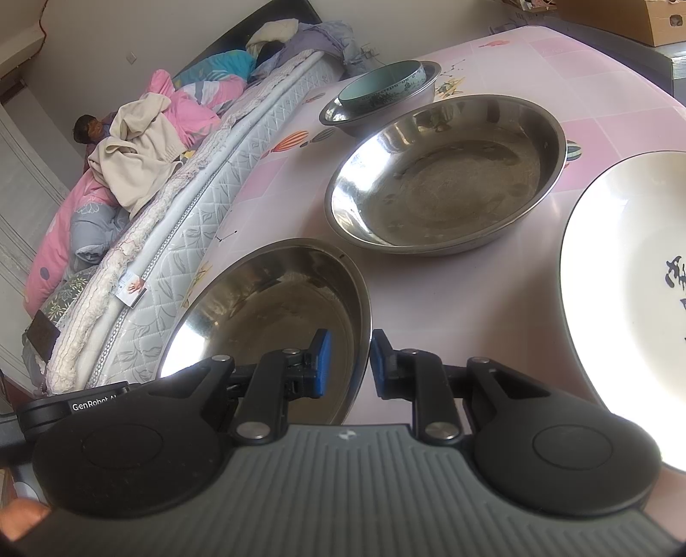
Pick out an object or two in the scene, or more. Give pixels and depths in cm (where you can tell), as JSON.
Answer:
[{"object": "person", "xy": [90, 128]}, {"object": "wide steel bowl", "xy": [275, 308], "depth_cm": 23.0}, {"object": "smaller steel bowl", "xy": [343, 118]}, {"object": "teal bowl", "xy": [382, 82]}, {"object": "large white plate", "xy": [622, 299], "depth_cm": 11.4}]

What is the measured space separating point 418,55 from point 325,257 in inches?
74.05

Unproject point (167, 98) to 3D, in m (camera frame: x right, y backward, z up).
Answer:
(-0.627, -0.886, 0.571)

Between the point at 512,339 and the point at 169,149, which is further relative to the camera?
the point at 169,149

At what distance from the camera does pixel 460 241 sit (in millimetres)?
167

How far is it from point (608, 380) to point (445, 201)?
181 mm

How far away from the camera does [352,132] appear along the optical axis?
0.360 metres

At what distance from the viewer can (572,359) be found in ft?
0.405

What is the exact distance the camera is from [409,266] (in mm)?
219

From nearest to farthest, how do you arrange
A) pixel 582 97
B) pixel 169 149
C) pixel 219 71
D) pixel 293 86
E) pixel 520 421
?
pixel 520 421 < pixel 582 97 < pixel 169 149 < pixel 293 86 < pixel 219 71

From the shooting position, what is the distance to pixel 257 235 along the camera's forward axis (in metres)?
0.359

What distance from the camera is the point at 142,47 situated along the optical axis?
1.667m

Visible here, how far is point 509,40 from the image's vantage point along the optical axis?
0.422m

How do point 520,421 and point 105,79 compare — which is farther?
point 105,79

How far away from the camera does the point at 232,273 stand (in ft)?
0.780

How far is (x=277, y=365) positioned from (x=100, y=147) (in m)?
1.175

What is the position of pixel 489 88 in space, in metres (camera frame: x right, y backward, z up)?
(0.178, -0.333, 0.219)

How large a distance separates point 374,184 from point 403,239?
0.251 ft
